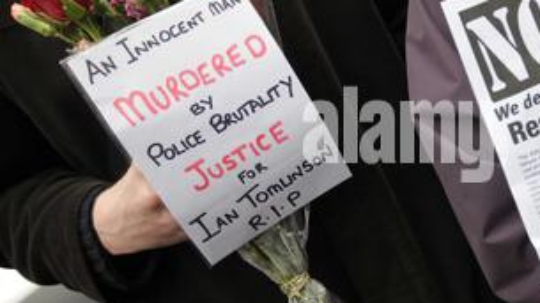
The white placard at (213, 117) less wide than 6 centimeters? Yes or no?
No.
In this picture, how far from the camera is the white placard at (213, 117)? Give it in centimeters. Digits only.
98.7
